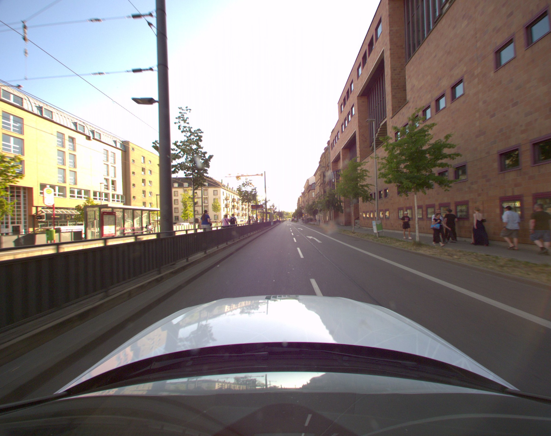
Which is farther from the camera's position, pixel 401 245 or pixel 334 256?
pixel 401 245

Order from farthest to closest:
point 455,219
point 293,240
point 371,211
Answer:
point 371,211 → point 293,240 → point 455,219

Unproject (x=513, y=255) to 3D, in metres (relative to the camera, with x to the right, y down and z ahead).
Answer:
(7.97, 1.30, 7.02)

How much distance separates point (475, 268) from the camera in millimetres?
6165

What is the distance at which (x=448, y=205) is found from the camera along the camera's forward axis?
11.9 metres

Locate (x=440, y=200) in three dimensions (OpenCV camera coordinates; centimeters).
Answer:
(979, -95, 1249)

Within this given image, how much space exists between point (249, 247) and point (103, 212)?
14199 millimetres

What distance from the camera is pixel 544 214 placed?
22.8 feet

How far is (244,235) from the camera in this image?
15583mm

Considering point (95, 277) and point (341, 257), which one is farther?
point (341, 257)

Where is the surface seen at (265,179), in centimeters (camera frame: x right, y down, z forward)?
(-234, -635, 3585)

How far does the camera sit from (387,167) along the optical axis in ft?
35.0

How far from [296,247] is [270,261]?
3.86 meters

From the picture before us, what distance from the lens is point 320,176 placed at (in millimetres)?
51764

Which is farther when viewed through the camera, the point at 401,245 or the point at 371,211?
the point at 371,211

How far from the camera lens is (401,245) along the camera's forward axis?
36.2 ft

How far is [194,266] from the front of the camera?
247 inches

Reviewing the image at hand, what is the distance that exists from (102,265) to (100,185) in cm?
4719

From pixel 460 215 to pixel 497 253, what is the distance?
4520mm

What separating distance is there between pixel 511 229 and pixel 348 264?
695 cm

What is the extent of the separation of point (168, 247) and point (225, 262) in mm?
2520

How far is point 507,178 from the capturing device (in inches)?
341

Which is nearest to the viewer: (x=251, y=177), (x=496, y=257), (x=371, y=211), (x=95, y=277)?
(x=95, y=277)
